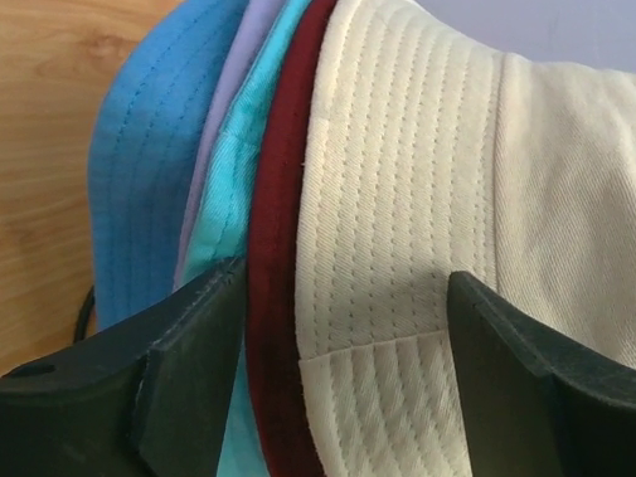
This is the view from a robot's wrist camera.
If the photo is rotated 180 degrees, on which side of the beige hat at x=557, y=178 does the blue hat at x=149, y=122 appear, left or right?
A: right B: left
A
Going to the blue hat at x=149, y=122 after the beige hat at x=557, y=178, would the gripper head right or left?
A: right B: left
B
